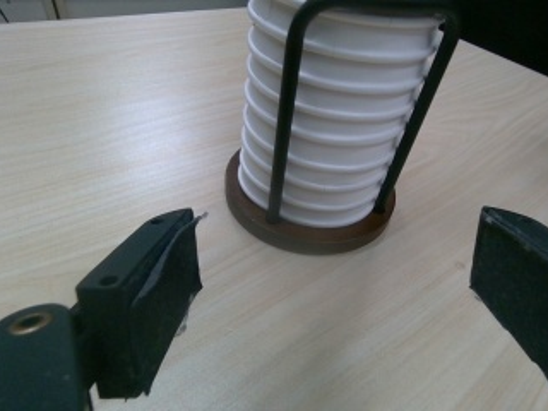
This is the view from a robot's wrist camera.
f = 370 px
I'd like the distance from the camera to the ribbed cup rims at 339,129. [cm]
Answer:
The depth is 16.3 centimetres.
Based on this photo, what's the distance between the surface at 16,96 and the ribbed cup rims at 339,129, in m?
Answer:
Approximately 0.260 metres.
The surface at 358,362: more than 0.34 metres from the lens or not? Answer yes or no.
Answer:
no
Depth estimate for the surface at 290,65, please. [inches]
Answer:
Around 5.6 inches.
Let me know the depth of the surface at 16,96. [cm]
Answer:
Roughly 29.1 centimetres from the viewpoint.
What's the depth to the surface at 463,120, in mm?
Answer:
Maybe 350 millimetres.
